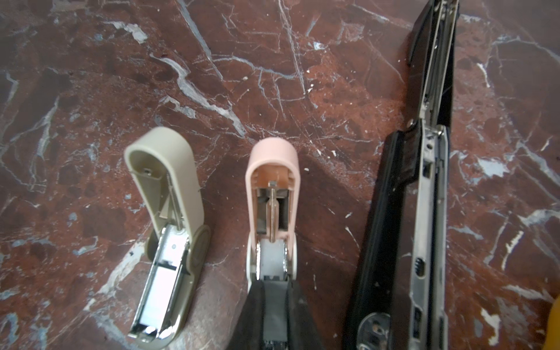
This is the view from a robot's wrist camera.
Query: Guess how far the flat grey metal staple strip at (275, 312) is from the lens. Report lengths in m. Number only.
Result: 0.084
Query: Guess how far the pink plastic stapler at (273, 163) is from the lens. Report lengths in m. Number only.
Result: 0.077
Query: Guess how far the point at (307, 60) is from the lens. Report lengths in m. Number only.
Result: 0.187
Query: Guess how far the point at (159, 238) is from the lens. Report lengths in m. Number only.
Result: 0.112
